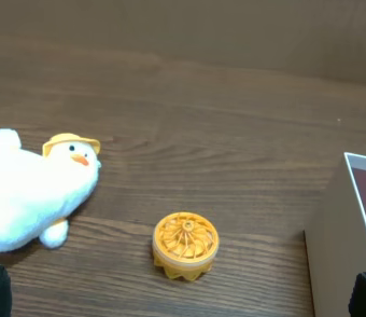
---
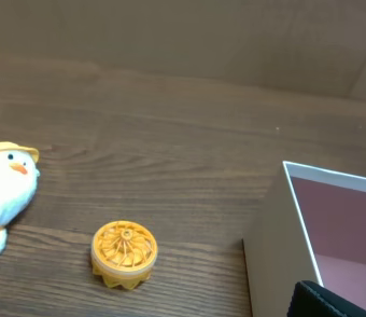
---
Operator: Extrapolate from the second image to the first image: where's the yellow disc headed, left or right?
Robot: Right.
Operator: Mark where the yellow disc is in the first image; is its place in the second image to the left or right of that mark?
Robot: Left.
